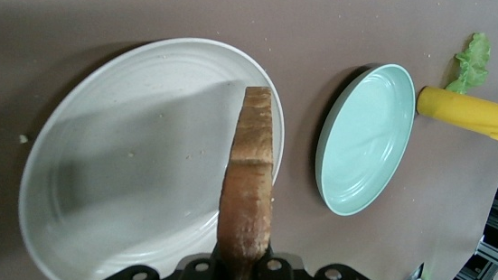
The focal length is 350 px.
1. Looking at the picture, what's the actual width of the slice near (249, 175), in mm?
roughly 19 millimetres
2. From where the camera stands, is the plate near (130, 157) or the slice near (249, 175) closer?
Should be the slice.
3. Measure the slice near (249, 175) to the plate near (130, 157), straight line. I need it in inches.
Roughly 5.6 inches.
